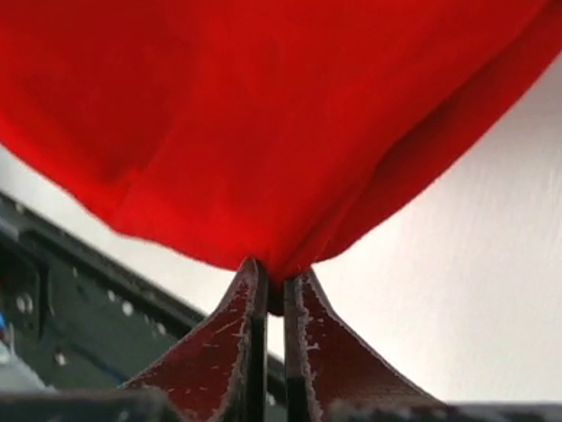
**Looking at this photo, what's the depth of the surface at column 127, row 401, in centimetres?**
3.5 centimetres

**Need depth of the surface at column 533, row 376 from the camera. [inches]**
10.0 inches

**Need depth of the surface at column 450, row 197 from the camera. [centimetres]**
26.0 centimetres

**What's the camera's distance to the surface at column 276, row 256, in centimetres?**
14.1 centimetres

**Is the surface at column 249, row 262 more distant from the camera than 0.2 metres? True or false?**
false

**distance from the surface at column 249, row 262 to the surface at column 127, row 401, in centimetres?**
10.3 centimetres

